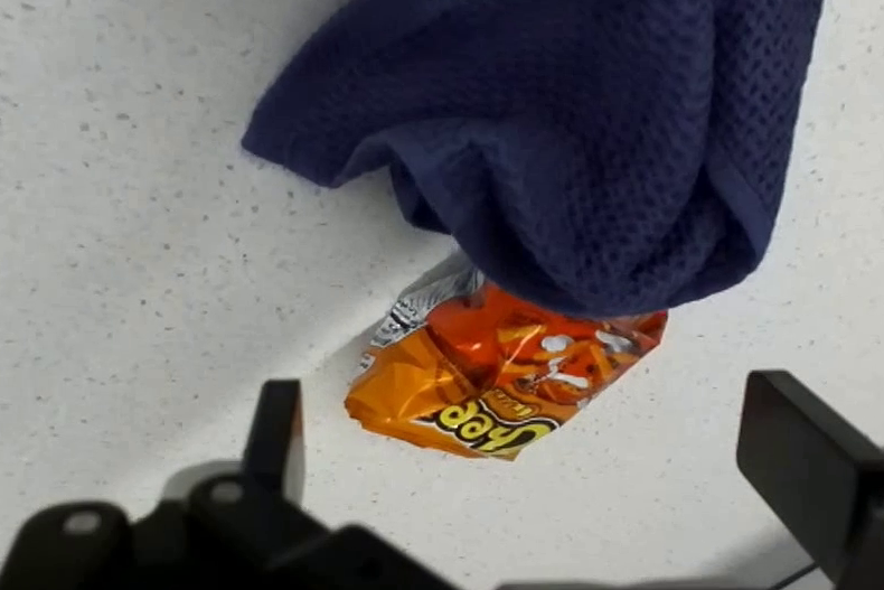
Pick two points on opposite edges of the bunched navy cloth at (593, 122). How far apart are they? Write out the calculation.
Real size ≈ 15.6 cm
Endpoints: (250, 122), (797, 122)
Apparent size = 797 - 250 = 547 px
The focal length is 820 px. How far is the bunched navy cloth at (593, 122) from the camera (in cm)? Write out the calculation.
Distance from the camera = focal length × real size / apparent size = 820 × 15.6 / 547 = 23.4 cm
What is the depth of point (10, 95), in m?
0.240
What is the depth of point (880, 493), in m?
0.121
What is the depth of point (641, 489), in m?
0.457
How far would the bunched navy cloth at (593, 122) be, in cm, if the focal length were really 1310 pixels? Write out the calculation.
Distance from the camera = focal length × real size / apparent size = 1310 × 15.6 / 547 = 37.4 cm
